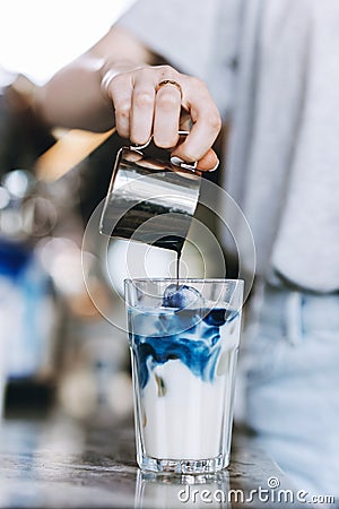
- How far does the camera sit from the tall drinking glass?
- Approximately 851 mm.
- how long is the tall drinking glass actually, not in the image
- Looks like 140 mm.
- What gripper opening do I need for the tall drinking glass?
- Close to 74 mm.
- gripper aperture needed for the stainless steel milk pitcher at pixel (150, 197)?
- Looks like 65 mm.
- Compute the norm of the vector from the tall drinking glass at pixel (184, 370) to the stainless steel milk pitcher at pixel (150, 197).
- Somewhere around 128 mm.
